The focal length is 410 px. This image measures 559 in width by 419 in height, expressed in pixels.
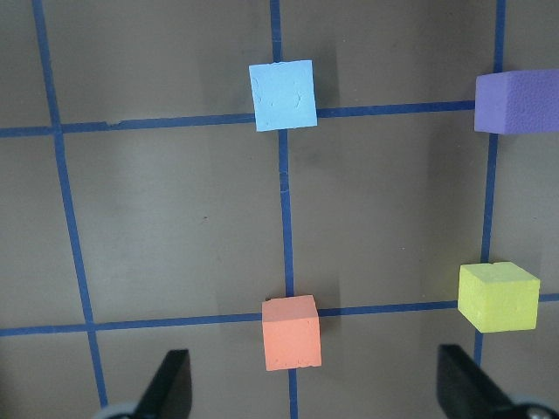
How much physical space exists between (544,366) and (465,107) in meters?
0.35

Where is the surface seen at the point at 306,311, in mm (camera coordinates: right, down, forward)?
(27, 113, 450)

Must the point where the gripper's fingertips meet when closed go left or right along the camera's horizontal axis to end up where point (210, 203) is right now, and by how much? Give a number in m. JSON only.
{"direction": "left", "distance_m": 0.093}

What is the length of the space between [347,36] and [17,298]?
0.48 metres

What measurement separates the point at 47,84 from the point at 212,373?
1.266 feet

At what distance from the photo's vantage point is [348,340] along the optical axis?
50.8 centimetres

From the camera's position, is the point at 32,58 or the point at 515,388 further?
the point at 515,388

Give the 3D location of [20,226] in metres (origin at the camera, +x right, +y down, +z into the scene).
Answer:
(-0.298, 0.019, 0.463)

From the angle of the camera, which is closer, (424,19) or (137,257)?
(424,19)

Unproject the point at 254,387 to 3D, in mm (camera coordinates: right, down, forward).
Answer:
(-34, 228, 521)

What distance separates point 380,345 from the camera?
51.1 cm

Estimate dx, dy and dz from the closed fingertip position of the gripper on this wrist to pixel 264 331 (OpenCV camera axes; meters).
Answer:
(-0.030, 0.073, 0.275)

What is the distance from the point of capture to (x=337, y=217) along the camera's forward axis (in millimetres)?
472

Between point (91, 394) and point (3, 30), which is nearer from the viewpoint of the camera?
point (3, 30)

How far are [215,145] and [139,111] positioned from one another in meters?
0.09

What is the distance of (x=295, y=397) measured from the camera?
525 millimetres

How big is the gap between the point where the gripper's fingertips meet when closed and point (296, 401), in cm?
41.4

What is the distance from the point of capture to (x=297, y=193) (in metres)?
0.46

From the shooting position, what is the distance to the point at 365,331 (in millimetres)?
506

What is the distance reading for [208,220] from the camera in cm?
46.8

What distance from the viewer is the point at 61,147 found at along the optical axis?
0.44m

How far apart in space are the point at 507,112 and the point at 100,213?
1.434 feet

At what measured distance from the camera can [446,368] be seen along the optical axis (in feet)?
0.45

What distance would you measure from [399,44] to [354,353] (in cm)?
36.9

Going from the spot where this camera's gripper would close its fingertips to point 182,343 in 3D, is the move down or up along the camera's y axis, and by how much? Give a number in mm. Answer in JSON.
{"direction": "down", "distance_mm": 108}
